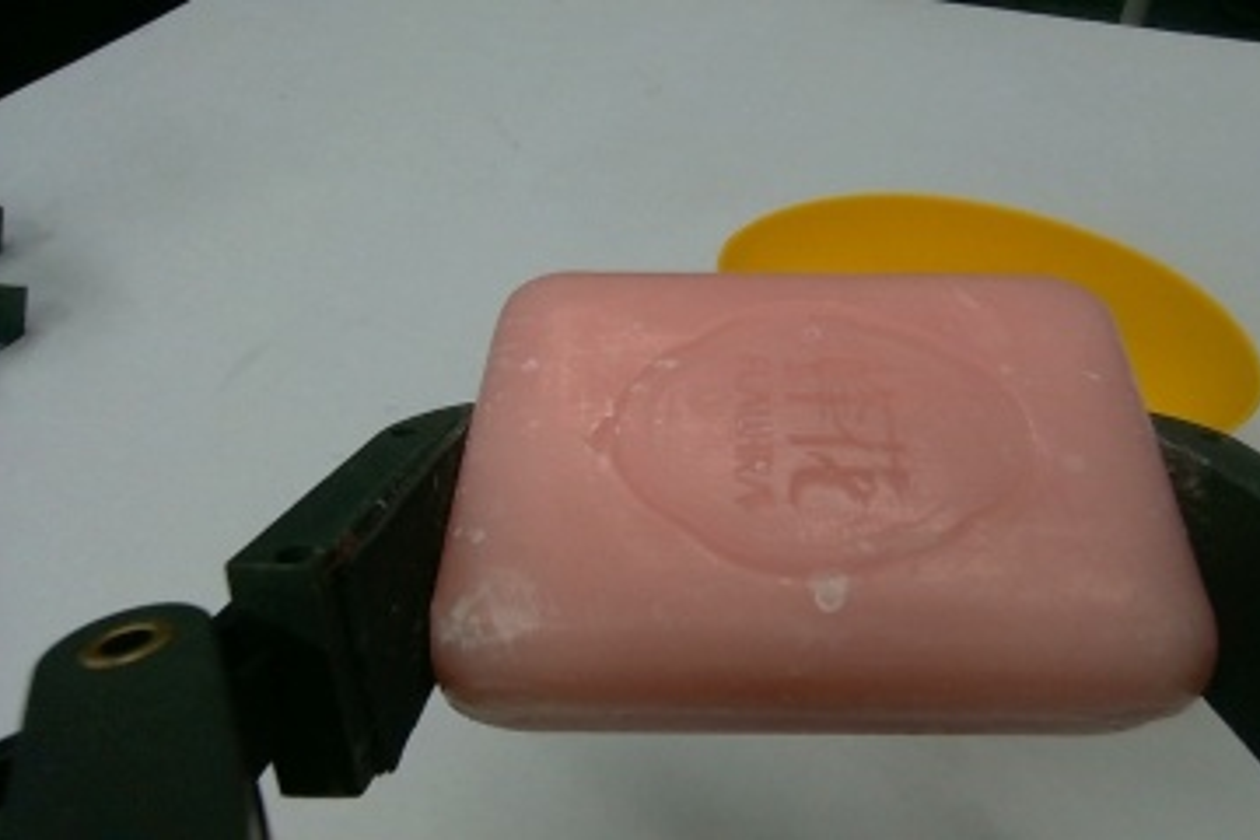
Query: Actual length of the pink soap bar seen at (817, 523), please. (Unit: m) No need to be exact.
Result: 0.07 metres.
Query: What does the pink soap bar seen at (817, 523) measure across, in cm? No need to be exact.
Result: 5 centimetres.
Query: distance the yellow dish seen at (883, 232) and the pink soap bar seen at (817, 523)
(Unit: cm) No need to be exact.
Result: 15 centimetres.
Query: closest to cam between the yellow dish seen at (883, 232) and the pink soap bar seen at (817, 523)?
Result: The pink soap bar.
